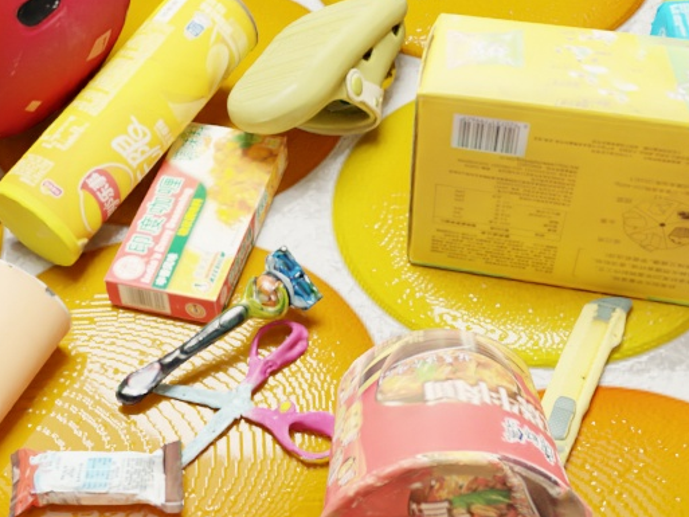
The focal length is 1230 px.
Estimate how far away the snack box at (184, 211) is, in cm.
82.6
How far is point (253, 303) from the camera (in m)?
0.741
